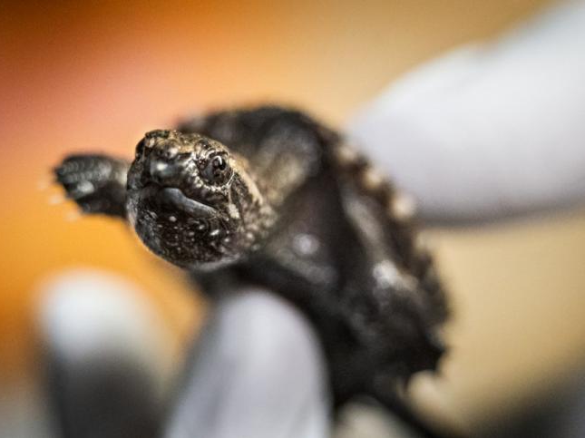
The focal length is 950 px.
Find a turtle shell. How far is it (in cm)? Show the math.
Position in the image: (336, 248)
Edges: (248, 109), (412, 373)
Size in the image = sqrt((412 - 248)^2 + (373 - 109)^2) = 311 px
Actual size: about 2.7 cm
Distance = focal length * actual size / size in the image = 950 * 2.7 / 311 = 8.2 cm
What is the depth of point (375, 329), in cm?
8.2
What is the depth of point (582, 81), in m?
0.100
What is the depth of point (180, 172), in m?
0.057
